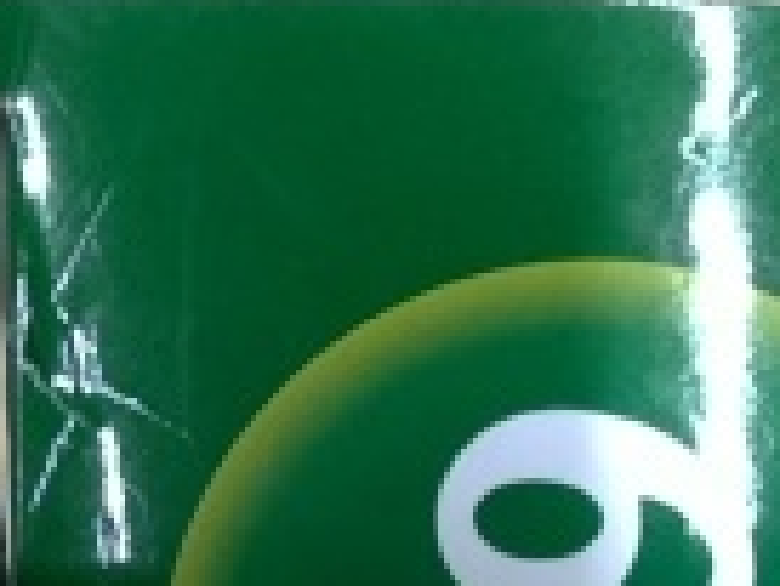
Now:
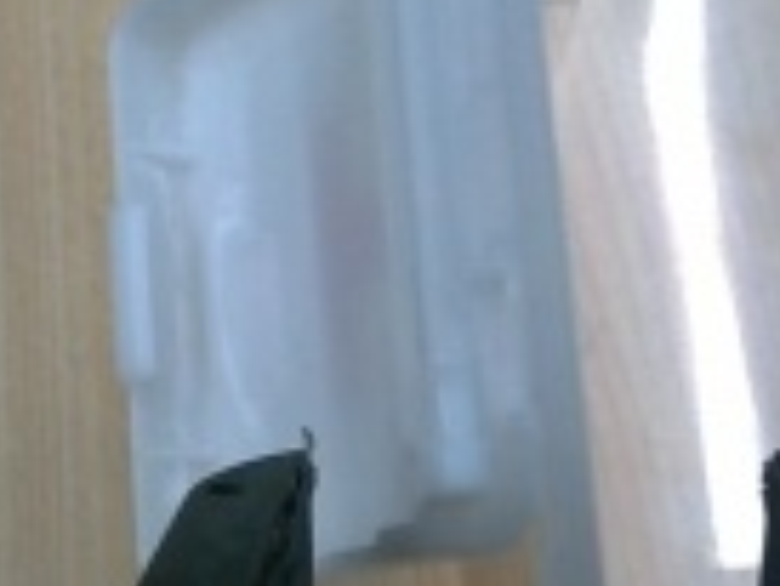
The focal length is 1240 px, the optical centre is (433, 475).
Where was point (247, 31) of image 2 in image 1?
out of view
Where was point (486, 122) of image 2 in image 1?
out of view
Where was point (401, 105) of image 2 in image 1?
out of view
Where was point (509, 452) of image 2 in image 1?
out of view
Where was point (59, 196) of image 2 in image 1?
out of view
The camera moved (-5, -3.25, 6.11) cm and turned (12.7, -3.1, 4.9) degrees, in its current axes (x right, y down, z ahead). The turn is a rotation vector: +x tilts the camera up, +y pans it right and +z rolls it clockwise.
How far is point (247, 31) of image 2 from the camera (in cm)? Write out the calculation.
Same point in image 1: out of view, so can't triangulate
Depth ~ 13.4 cm
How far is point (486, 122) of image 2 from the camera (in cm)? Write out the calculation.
Same point in image 1: out of view, so can't triangulate
Depth ~ 9.6 cm
